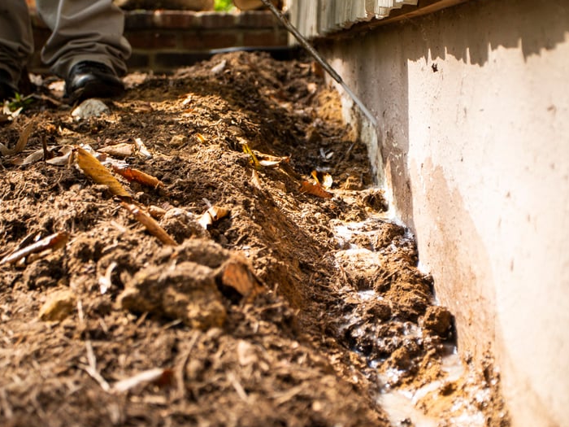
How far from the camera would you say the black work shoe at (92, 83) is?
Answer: 1.73 m
